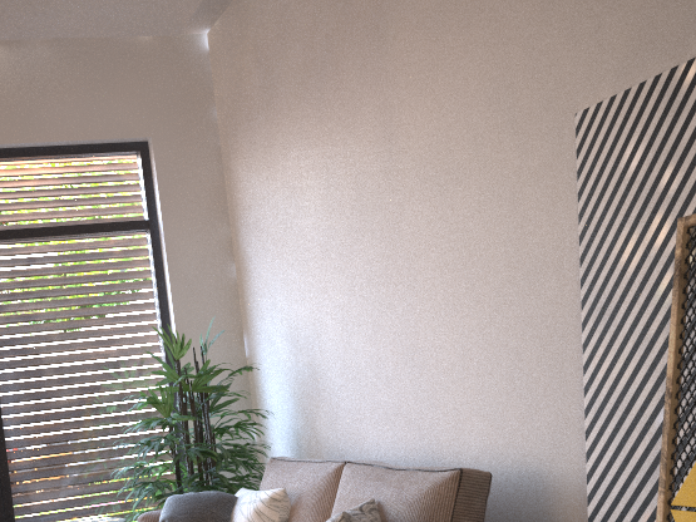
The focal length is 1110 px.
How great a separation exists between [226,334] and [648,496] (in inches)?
162

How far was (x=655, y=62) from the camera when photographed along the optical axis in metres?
3.33

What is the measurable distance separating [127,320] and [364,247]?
7.47 feet

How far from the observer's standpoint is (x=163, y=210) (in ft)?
22.8

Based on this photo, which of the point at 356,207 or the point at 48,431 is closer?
the point at 356,207

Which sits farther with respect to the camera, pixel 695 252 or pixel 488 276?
pixel 488 276

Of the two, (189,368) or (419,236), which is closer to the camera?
(419,236)

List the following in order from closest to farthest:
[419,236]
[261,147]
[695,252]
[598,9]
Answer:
[695,252] < [598,9] < [419,236] < [261,147]

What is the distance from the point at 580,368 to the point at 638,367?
0.43 metres

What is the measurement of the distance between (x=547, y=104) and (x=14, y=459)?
4.17 meters

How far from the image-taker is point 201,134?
7.12 m

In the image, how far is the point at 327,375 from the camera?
5.77 m

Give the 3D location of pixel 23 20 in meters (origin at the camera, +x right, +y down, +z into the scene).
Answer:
(-1.77, -1.30, 6.14)

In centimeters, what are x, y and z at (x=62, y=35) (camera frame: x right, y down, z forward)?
(-164, -129, 647)

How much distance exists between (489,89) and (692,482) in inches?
69.1

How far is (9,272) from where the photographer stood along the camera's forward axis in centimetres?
670

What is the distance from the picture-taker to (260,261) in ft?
21.7

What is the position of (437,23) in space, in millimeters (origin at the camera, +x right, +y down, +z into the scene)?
(335, -903, 4484)

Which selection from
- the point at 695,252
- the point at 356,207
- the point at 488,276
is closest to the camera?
the point at 695,252

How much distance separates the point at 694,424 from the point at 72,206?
473 centimetres

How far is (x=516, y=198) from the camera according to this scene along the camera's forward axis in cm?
403

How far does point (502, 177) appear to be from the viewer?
13.5ft

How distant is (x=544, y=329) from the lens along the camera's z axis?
3.91 m
